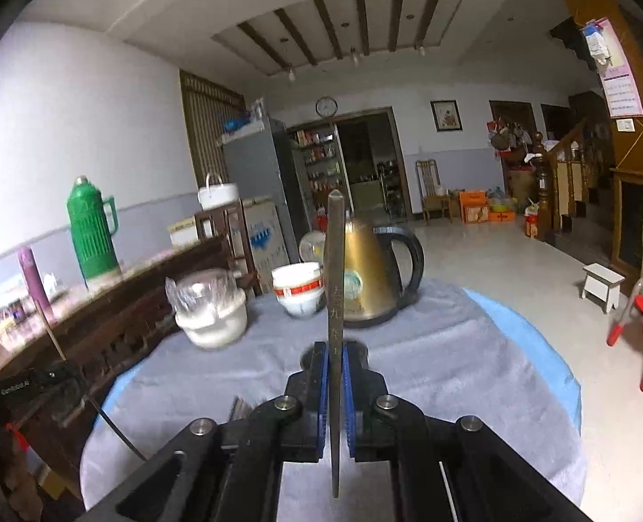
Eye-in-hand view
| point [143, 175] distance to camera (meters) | 1.74 |
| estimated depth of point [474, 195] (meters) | 3.66 |
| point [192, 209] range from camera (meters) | 2.36 |
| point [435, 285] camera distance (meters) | 0.64 |
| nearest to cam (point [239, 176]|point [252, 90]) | point [239, 176] |
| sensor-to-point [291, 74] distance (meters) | 2.65 |
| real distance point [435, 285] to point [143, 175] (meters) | 2.15 |
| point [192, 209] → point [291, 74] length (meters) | 1.92 |
